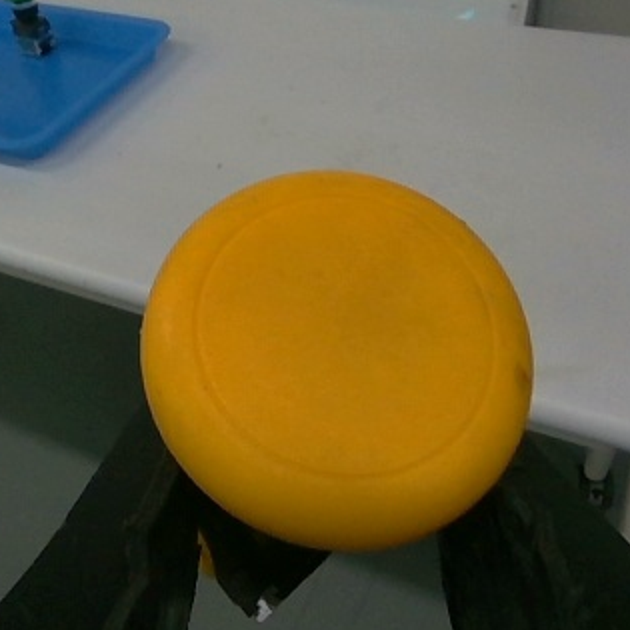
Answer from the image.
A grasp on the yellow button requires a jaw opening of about 3.7 cm.
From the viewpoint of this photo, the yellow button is 7.3 cm away.
